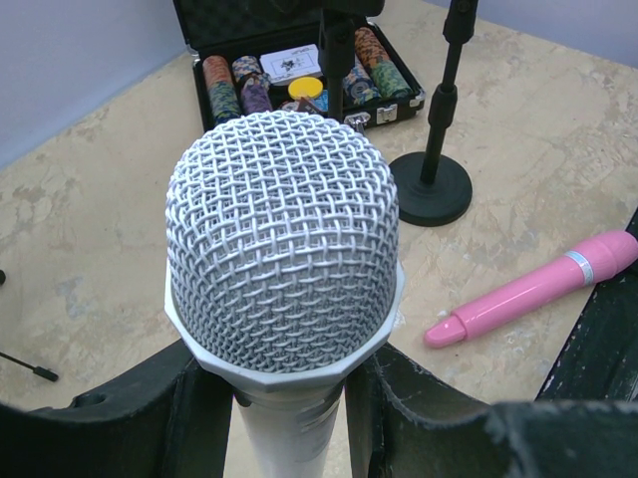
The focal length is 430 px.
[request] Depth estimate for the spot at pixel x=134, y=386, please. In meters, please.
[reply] Roughly 0.078 meters.
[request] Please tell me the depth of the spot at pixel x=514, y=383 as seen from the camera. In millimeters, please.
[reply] It's about 394 millimeters away.
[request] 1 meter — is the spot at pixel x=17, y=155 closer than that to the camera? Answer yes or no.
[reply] Yes
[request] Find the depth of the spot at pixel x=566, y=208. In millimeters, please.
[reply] I'd say 504 millimeters.
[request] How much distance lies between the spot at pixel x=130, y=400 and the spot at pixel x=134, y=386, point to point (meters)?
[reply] 0.009 meters or so.
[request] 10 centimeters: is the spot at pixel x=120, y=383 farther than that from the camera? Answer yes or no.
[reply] No
